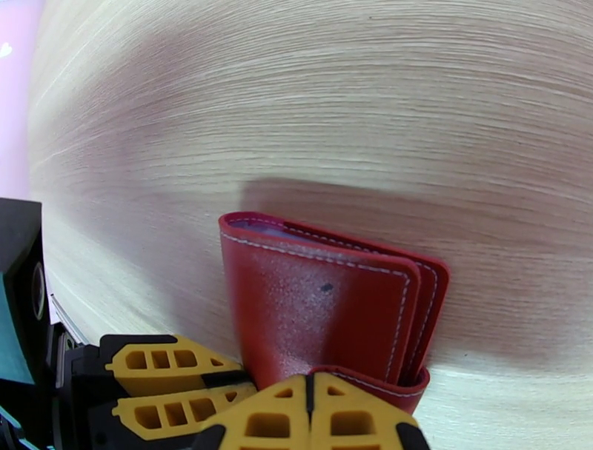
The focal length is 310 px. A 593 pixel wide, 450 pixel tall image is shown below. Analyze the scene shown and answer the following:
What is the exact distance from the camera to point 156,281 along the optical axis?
0.172m

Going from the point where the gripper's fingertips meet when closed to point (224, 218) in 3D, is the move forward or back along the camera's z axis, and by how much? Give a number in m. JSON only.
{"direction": "forward", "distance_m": 0.019}

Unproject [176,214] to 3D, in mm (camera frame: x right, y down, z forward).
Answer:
(-63, -9, 142)

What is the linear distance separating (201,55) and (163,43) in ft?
0.114

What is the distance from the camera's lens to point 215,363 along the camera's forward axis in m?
0.129

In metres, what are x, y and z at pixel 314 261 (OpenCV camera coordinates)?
(0.002, 0.008, 0.087)

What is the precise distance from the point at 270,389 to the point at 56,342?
12.0 centimetres

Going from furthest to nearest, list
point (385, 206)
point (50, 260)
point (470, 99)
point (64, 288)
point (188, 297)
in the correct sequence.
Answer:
point (50, 260), point (64, 288), point (188, 297), point (385, 206), point (470, 99)

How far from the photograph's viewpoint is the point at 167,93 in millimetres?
125

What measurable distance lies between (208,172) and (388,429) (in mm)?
112

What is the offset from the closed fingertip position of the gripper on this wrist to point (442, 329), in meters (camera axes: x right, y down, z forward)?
(0.042, -0.017, 0.001)

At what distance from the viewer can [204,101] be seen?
115mm

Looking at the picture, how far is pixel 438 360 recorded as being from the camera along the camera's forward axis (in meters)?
0.095

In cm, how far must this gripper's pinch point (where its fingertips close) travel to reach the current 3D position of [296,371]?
1.8

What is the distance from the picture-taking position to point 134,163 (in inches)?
6.02

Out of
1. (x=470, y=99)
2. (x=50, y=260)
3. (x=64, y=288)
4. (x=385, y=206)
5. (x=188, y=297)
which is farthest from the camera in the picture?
(x=50, y=260)

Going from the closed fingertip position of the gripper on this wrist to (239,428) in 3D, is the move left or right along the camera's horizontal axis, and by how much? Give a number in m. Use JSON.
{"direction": "left", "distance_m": 0.018}

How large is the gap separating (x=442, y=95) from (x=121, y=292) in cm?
24.6

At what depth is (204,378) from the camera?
119 millimetres

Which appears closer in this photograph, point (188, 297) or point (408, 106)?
point (408, 106)

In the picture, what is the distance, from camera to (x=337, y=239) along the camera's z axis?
3.89 inches

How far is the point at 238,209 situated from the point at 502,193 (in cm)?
9.3

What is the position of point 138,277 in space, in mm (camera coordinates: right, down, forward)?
(-114, 30, 185)

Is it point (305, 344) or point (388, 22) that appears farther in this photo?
point (305, 344)

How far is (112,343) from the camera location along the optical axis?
113 millimetres

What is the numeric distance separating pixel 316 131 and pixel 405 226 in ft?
0.132

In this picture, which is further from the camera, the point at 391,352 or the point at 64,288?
the point at 64,288
